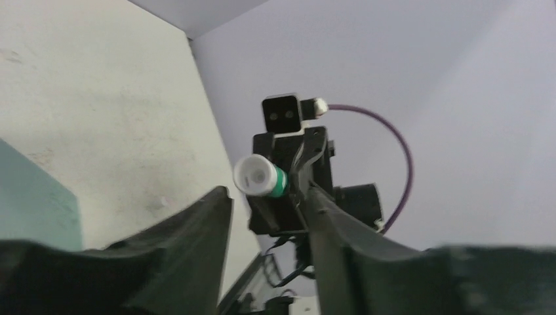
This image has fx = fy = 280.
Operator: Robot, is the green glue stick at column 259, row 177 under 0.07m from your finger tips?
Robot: Yes.
